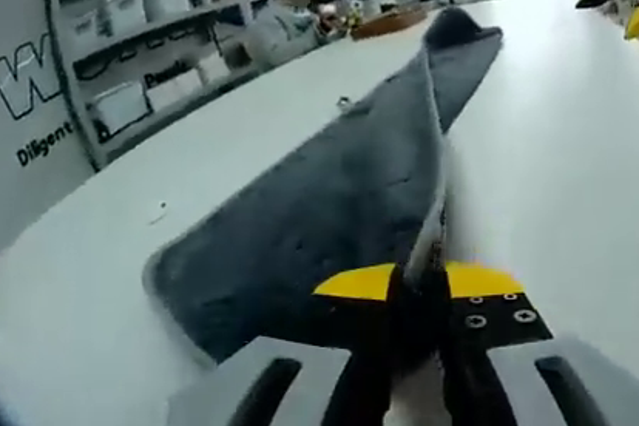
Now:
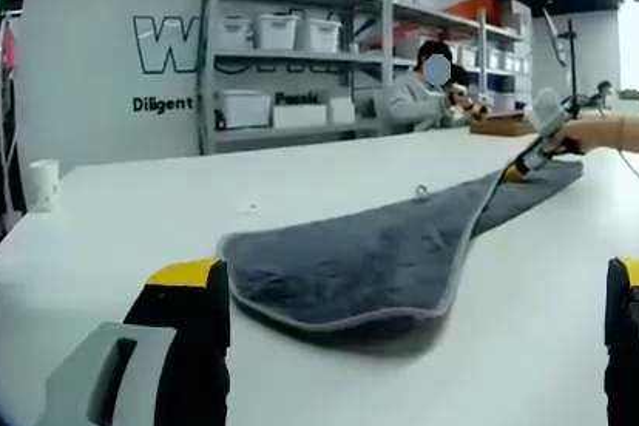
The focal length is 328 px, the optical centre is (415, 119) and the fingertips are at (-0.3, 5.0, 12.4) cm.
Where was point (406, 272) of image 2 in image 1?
[402, 189]
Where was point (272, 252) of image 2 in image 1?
[213, 259]
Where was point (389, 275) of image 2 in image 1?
[384, 204]
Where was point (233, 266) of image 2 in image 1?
[177, 301]
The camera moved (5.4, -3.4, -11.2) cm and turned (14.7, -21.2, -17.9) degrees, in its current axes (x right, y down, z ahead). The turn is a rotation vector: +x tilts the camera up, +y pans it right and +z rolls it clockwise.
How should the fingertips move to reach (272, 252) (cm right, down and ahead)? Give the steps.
In image 1: (213, 259)
Lens distortion: too large to triangulate
Depth by eye: about 31.6 cm
Right of the camera: about -15.8 cm
Down from the camera: about 14.7 cm
From the fingertips = (right, down, depth) - fingertips = (-15.8, 14.7, 31.6) - (-0.3, 5.0, 12.4) = (-15.5, 9.7, 19.2) cm
Between the fingers? no
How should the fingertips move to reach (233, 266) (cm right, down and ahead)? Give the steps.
In image 1: (177, 301)
Lens distortion: too large to triangulate
Depth by eye: about 27.3 cm
Right of the camera: about -18.5 cm
Down from the camera: about 15.0 cm
From the fingertips = (right, down, depth) - fingertips = (-18.5, 15.0, 27.3) - (-0.3, 5.0, 12.4) = (-18.2, 10.0, 14.9) cm
Between the fingers? no
